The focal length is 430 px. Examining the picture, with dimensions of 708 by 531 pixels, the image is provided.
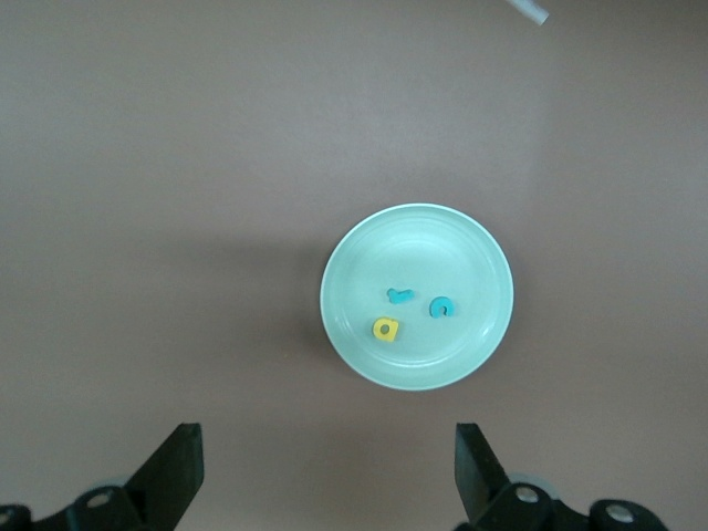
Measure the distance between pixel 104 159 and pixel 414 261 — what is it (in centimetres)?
33.4

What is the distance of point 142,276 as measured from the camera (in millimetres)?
456

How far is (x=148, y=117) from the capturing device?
0.42 m

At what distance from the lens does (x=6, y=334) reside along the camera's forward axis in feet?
1.53

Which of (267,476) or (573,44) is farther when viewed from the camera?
(267,476)

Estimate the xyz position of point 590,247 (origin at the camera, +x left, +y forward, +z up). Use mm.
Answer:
(-249, 457, 25)

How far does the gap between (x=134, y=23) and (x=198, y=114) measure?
100 mm

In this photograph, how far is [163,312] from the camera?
464 mm

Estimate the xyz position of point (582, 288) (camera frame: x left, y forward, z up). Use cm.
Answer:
(-24.5, 46.5, -2.0)

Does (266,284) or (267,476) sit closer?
(266,284)

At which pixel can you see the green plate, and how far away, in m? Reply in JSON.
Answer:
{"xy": [443, 238], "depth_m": 0.445}

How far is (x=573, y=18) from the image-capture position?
41.2 centimetres

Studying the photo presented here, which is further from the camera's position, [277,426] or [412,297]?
[277,426]

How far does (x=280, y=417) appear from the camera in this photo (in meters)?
0.49

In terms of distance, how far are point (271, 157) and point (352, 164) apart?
82 millimetres

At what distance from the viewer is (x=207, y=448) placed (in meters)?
0.50

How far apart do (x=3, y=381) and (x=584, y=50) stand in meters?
0.71

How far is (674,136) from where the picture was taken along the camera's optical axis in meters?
0.43
